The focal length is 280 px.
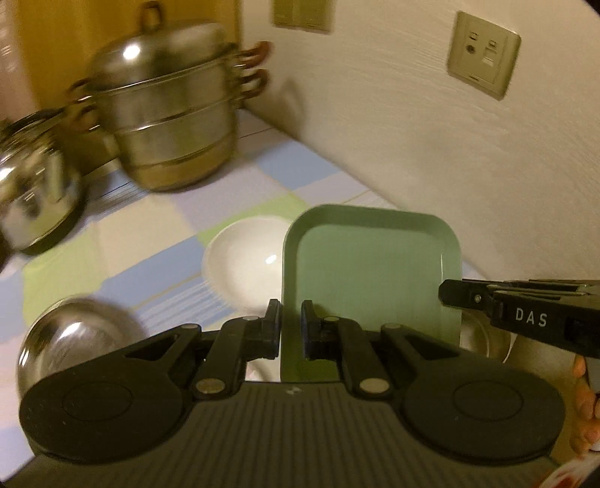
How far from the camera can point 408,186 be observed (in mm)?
430

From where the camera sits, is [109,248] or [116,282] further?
[109,248]

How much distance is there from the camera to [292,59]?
0.494m

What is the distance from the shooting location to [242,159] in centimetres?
55.0

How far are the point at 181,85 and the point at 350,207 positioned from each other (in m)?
0.336

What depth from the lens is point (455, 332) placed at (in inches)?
6.87

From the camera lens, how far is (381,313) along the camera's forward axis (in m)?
0.177

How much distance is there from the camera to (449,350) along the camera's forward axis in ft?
0.234

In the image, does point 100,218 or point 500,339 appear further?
point 100,218

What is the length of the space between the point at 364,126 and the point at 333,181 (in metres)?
0.116

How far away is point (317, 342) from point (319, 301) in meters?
0.074

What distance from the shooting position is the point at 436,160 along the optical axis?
1.199ft

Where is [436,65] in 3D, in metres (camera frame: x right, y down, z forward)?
(0.191, -0.227, 0.285)

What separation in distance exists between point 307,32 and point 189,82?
246mm

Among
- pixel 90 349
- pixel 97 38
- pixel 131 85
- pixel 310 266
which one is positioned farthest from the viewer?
pixel 97 38

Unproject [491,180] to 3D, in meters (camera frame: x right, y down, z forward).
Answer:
(0.268, -0.076, 0.303)

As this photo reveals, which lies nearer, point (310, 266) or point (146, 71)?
point (310, 266)

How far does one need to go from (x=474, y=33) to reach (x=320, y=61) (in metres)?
0.296

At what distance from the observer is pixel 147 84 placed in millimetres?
325

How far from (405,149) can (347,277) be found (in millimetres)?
311

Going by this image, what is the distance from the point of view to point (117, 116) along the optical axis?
35.4 cm

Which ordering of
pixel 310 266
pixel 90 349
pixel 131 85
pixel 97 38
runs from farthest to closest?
pixel 97 38
pixel 131 85
pixel 90 349
pixel 310 266

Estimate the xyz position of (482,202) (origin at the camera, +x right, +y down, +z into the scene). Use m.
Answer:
(0.268, -0.050, 0.330)
